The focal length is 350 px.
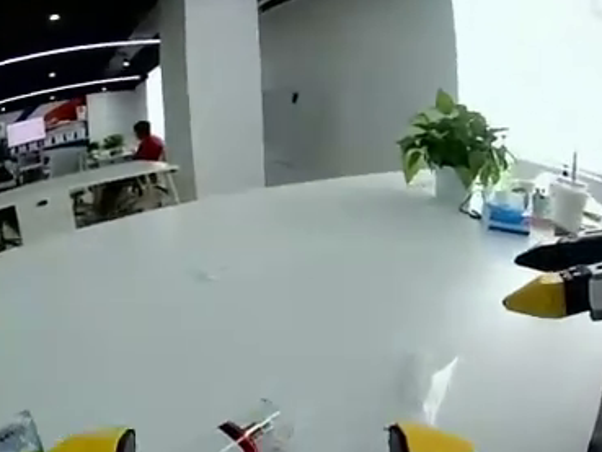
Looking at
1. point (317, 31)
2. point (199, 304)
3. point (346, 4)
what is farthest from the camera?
point (317, 31)

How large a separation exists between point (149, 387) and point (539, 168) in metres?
2.345

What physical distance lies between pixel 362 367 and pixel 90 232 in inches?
33.16

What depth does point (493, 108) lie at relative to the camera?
2.016 metres

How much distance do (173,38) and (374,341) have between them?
301.3 cm

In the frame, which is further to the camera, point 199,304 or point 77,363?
point 199,304

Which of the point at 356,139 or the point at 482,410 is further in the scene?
the point at 356,139

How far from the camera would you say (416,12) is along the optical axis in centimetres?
218.8

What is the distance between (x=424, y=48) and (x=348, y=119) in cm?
96.0

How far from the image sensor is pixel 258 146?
306.3 cm

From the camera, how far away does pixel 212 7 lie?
94.98 inches

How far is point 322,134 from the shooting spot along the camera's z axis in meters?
3.175

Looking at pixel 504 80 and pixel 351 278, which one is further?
pixel 504 80

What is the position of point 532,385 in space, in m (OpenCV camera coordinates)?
(0.272, 0.166, 0.296)

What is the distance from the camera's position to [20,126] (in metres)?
3.453

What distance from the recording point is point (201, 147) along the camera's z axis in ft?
8.914

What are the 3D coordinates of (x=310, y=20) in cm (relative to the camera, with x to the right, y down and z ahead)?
(15.9, -203.6, 297.5)

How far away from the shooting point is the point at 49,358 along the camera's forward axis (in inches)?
13.05

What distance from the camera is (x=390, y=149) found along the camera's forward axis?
2683 mm

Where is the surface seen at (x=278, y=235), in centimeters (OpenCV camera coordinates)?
(-5.1, 2.2, 76.7)

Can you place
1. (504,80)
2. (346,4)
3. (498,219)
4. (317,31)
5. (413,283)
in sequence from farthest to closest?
(317,31), (346,4), (504,80), (498,219), (413,283)

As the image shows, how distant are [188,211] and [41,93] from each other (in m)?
5.538

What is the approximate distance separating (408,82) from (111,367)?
2.681 meters
